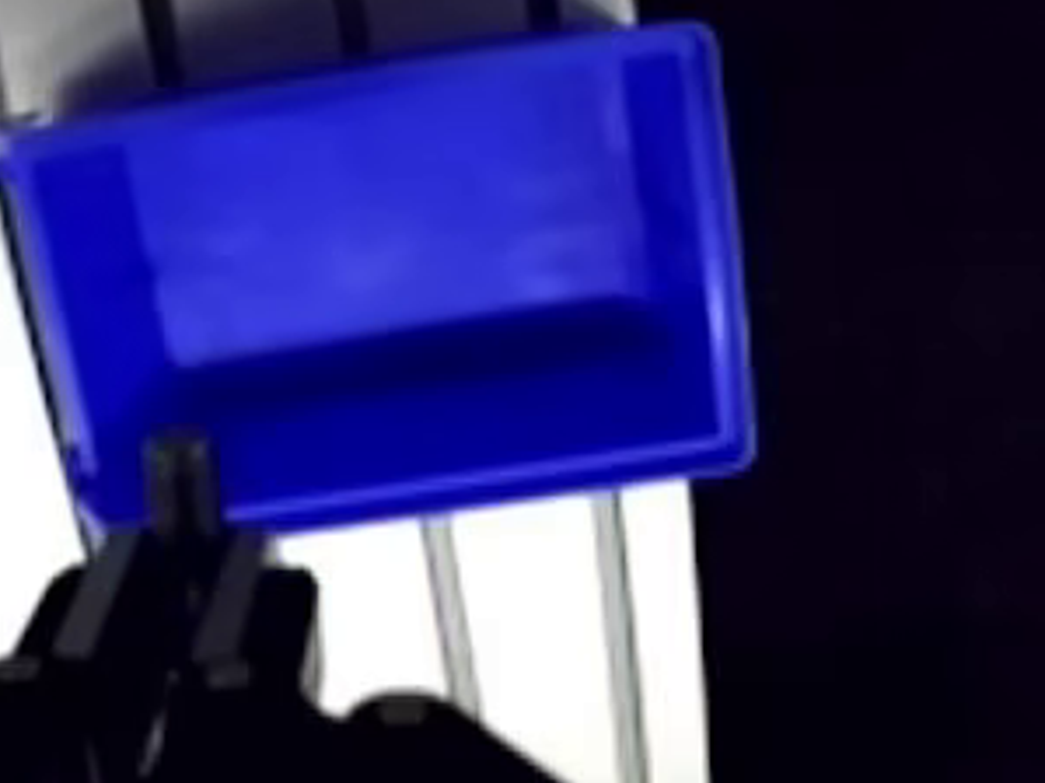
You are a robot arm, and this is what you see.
Measure the width of the blue bin from the image. I need it in cm. 10.1 centimeters.
Quick one: depth of the blue bin? I need it in cm. 36.2 centimeters.
